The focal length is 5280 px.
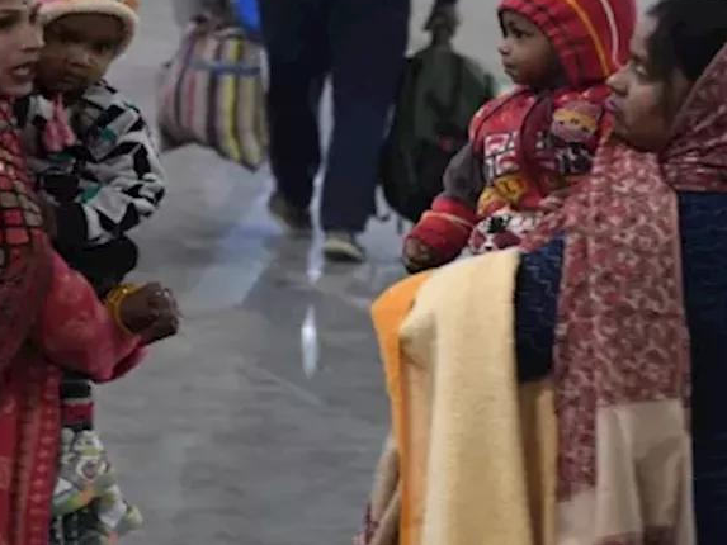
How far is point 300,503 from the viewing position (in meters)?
13.5

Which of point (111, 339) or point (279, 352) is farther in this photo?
point (279, 352)

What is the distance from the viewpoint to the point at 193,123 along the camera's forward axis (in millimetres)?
18752

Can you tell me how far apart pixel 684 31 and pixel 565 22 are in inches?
38.2

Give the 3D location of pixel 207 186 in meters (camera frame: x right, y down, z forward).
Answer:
(-0.63, -0.35, 21.34)

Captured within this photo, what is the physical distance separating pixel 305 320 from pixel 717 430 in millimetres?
9844

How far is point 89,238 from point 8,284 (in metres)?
0.52

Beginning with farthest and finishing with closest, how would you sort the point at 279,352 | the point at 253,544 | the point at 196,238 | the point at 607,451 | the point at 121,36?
the point at 196,238
the point at 279,352
the point at 253,544
the point at 121,36
the point at 607,451

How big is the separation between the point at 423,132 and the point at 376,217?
2.41 metres

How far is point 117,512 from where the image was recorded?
27.8ft

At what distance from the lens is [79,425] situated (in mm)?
8332

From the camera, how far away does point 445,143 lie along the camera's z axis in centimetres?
1680

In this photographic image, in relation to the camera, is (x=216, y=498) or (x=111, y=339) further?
(x=216, y=498)

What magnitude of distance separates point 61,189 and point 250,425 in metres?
6.52

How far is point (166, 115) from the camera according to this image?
1878 centimetres

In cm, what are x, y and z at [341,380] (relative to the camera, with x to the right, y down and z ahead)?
(-6, 32, 1581)

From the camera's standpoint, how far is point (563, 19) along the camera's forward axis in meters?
8.15

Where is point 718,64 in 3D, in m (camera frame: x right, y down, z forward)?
(0.48, -0.28, 7.09)

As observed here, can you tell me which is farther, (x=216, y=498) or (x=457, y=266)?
(x=216, y=498)

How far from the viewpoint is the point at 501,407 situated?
725 cm

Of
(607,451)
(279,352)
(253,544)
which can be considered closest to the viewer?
(607,451)

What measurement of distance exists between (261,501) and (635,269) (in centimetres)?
645

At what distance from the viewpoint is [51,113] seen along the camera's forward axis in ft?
27.4
